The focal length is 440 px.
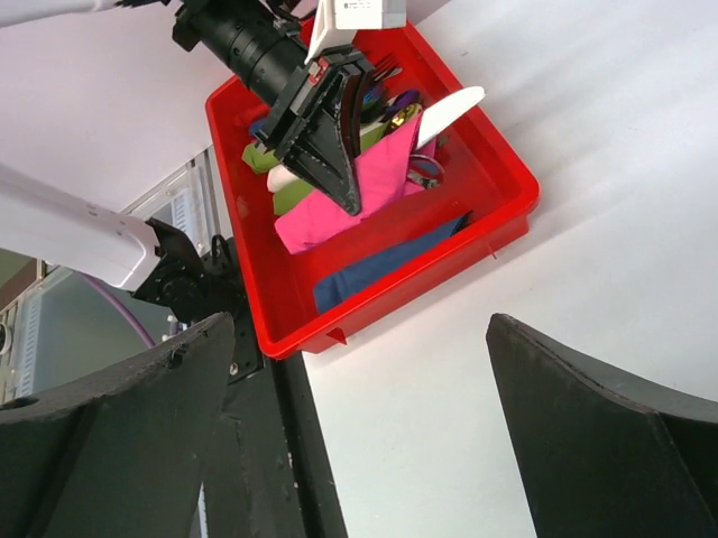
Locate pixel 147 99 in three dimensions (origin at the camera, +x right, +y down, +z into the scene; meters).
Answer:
(-0.317, -0.253, 0.637)

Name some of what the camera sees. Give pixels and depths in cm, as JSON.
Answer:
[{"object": "silvery knife", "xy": [451, 110], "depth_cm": 31.3}]

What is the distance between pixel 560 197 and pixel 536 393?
359 millimetres

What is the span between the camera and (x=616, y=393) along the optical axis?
8.1cm

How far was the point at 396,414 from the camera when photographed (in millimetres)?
418

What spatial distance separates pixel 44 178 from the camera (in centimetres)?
68.7

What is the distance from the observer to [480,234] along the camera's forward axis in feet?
1.19

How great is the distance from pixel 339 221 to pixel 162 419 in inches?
12.38

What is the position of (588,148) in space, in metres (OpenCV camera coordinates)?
(0.219, -0.121, 0.426)

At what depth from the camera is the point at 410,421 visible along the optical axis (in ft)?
1.34

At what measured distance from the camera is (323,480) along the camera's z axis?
16.90 inches

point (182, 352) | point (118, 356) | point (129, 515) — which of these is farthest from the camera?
point (118, 356)

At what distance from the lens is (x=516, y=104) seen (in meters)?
0.48

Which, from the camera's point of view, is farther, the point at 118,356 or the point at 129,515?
the point at 118,356

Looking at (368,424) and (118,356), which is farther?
(118,356)

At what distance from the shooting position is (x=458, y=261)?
0.41m

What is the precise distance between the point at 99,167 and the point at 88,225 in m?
0.39

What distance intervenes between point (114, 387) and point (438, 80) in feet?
1.48
